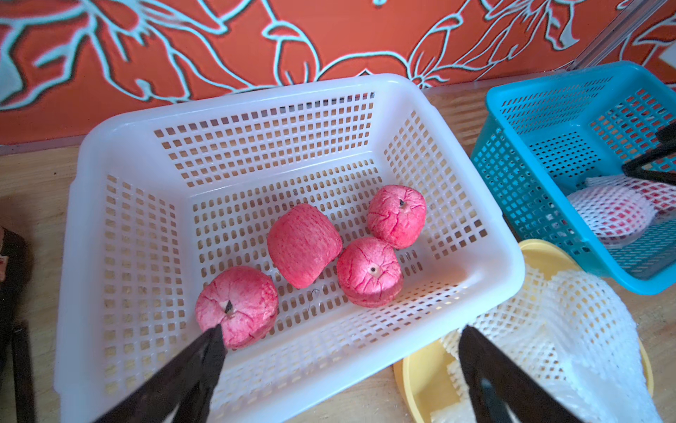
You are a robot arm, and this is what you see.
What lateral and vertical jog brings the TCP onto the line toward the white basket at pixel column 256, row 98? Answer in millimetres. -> 93 mm to the left and 68 mm up to line up with the white basket at pixel column 256, row 98.
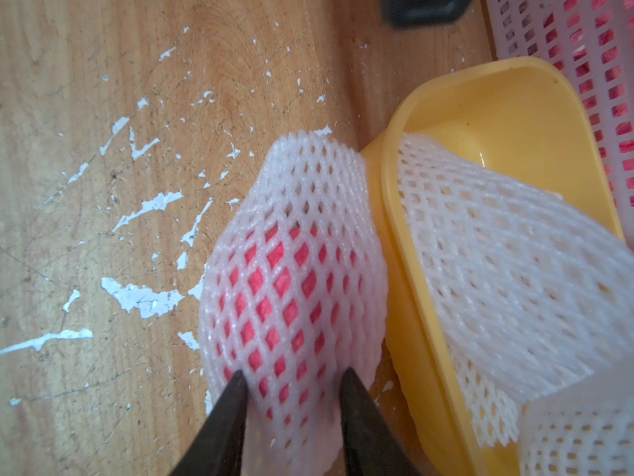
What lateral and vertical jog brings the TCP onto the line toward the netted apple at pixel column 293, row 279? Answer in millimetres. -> 1 mm to the left and 37 mm up to line up with the netted apple at pixel column 293, row 279.
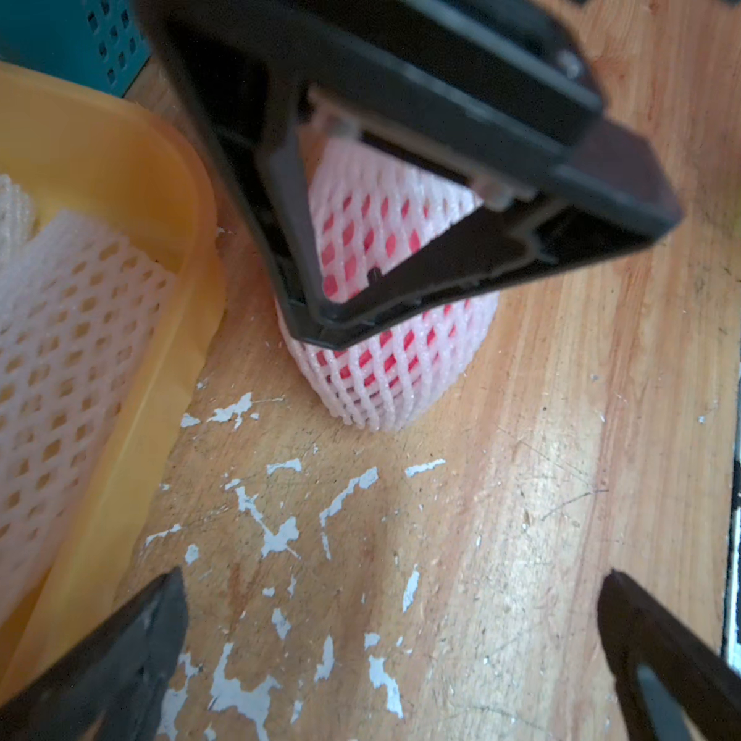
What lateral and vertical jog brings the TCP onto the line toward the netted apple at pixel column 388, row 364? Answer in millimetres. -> 1 mm to the left and 24 mm up to line up with the netted apple at pixel column 388, row 364.
